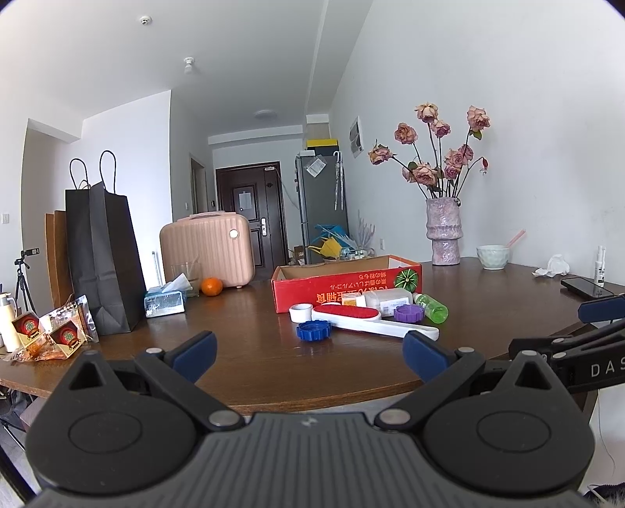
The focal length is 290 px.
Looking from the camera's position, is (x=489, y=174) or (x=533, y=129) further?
(x=489, y=174)

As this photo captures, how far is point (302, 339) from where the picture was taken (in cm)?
44.8

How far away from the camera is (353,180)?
9.942ft

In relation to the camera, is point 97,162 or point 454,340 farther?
point 97,162

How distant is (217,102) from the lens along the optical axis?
329.3 centimetres

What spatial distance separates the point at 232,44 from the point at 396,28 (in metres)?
1.60

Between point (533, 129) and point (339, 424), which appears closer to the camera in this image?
point (339, 424)

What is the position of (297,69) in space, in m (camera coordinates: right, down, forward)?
(-0.153, -2.116, 2.728)

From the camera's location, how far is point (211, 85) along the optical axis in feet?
9.20

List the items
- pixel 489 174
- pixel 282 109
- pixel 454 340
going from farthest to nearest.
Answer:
pixel 282 109 > pixel 489 174 > pixel 454 340

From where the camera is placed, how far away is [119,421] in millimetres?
48

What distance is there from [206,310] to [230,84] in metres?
3.20

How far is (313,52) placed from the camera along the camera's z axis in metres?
2.38

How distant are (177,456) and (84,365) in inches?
2.13

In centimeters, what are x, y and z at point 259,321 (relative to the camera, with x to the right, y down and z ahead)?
(-10.1, 11.7, 56.1)

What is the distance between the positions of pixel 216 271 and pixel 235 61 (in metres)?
2.61

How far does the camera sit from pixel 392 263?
31.23 inches

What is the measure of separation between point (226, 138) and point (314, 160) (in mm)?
2149

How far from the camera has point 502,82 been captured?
685 millimetres

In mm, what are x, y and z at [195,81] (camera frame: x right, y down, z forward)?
(-1294, -2012, 2641)

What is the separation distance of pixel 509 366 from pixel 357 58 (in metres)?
2.83

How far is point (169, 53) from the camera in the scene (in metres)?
1.97

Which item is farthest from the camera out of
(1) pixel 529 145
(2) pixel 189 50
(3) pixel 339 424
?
(2) pixel 189 50
